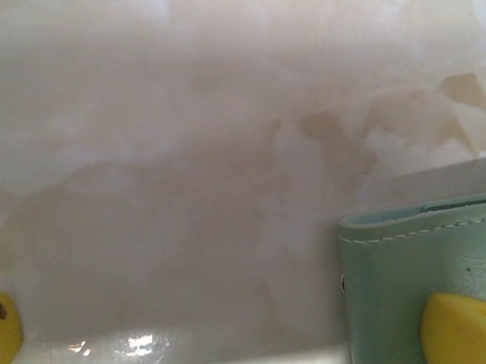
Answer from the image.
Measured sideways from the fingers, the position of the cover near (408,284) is 1.7 in right.
